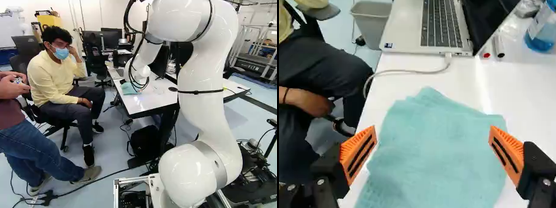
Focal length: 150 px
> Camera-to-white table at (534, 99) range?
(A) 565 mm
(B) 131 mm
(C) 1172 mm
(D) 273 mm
D
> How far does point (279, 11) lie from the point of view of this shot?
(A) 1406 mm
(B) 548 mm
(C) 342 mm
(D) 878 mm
B
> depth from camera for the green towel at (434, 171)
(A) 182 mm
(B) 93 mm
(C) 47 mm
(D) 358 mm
A
